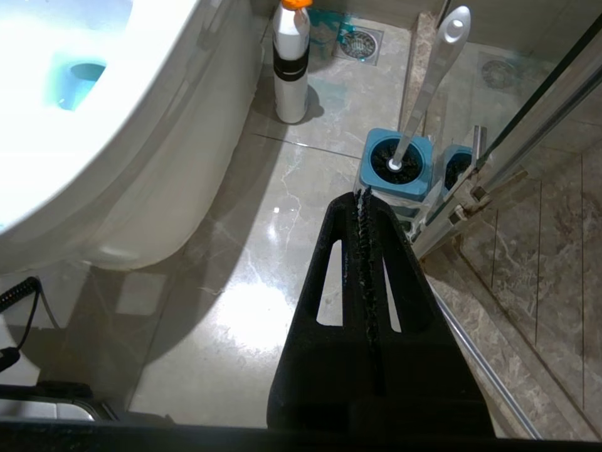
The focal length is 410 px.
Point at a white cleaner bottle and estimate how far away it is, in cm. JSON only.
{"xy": [292, 21], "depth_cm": 59.3}
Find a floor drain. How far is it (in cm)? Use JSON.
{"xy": [498, 73], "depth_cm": 87.7}
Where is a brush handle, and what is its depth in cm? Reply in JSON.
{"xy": [454, 29], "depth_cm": 34.8}
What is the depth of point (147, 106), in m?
0.356
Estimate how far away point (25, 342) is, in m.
0.650
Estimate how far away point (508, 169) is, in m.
0.359
